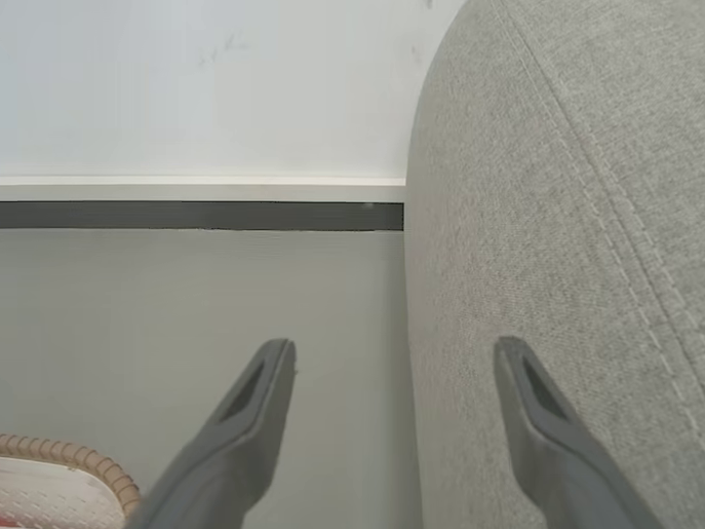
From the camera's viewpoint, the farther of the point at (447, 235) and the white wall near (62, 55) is the white wall near (62, 55).
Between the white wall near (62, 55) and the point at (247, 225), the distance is 22.9 cm.
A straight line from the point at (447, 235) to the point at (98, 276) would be 49.0 cm long.
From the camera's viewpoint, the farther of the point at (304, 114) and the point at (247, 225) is the point at (247, 225).
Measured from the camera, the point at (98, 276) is 58.6 cm away.
